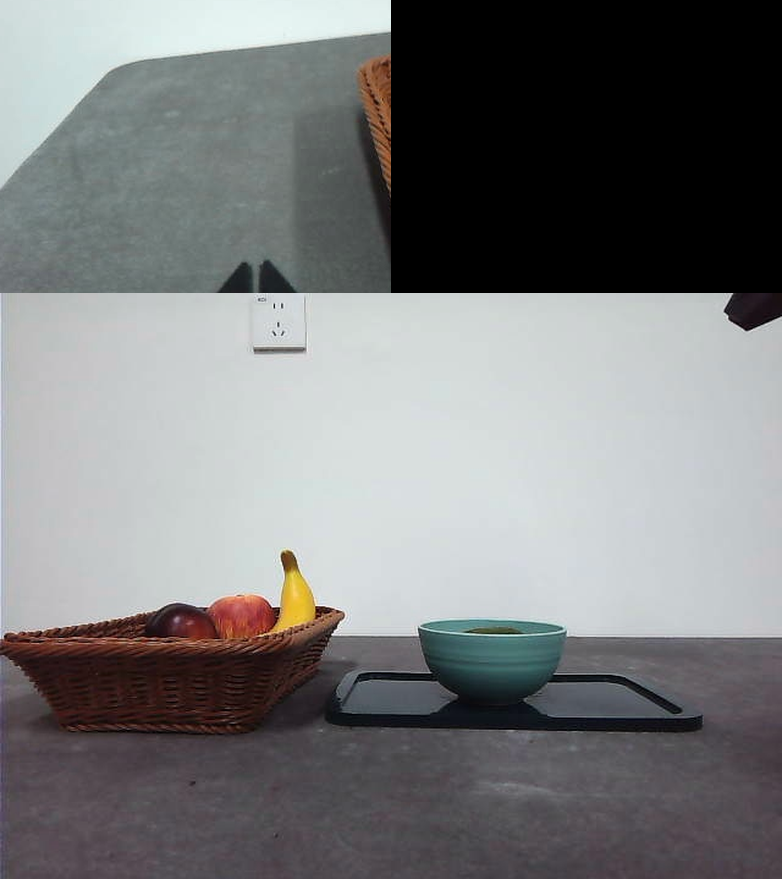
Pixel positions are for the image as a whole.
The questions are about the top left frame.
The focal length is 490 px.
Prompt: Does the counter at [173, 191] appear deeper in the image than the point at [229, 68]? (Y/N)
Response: N.

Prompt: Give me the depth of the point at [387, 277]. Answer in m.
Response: 0.281 m.

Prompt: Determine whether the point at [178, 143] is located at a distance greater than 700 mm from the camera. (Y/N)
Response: N.

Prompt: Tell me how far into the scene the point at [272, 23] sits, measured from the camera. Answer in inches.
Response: 27.5 in.

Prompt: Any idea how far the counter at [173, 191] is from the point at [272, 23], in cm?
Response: 37.8 cm.

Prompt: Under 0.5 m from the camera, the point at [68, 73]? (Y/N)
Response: N.

